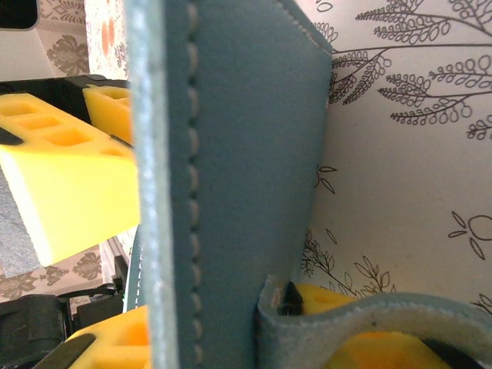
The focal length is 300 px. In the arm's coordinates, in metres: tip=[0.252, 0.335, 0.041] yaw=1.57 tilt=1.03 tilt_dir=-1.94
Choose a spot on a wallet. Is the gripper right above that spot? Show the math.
Wallet: at (216, 284)
Spot straight below the gripper: (317, 276)
Offset right in the picture ≈ 0.035 m (measured in the arm's xy plane; from this camera angle, the point appears left of the landing spot)
Offset up in the picture ≈ 0.026 m (measured in the arm's xy plane; from this camera angle, the point appears below the landing spot)
Picture right, in the arm's axes = (cos(yaw), sin(yaw)) = (cos(1.57), sin(1.57)) = (0.001, 1.000)
Picture up, in the arm's axes = (-sin(yaw), cos(yaw)) = (-1.000, 0.001)
Move = offset right × picture right + offset up × picture up = 0.035 × (0.001, 1.000) + 0.026 × (-1.000, 0.001) = (-0.026, 0.035) m
New position = tip + move = (0.252, 0.335) + (-0.026, 0.035) = (0.226, 0.370) m
Distance to move = √((-0.026)² + 0.035²) = 0.044 m
Lined up (within 0.02 m)? 0.044 ≥ 0.02, so no
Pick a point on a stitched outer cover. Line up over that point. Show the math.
Stitched outer cover: at (294, 342)
Spot straight below the gripper: (317, 276)
Offset right in the picture ≈ 0.036 m (measured in the arm's xy plane; from this camera angle, the point appears left of the landing spot)
Offset up in the picture ≈ 0.012 m (measured in the arm's xy plane; from this camera angle, the point appears below the landing spot)
Picture right, in the arm's axes = (cos(yaw), sin(yaw)) = (cos(1.57), sin(1.57)) = (0.001, 1.000)
Picture up, in the arm's axes = (-sin(yaw), cos(yaw)) = (-1.000, 0.001)
Move = offset right × picture right + offset up × picture up = 0.036 × (0.001, 1.000) + 0.012 × (-1.000, 0.001) = (-0.012, 0.036) m
New position = tip + move = (0.252, 0.335) + (-0.012, 0.036) = (0.240, 0.371) m
Distance to move = √((-0.012)² + 0.036²) = 0.038 m
Already lined up (within 0.02 m)? 0.038 ≥ 0.02, so no
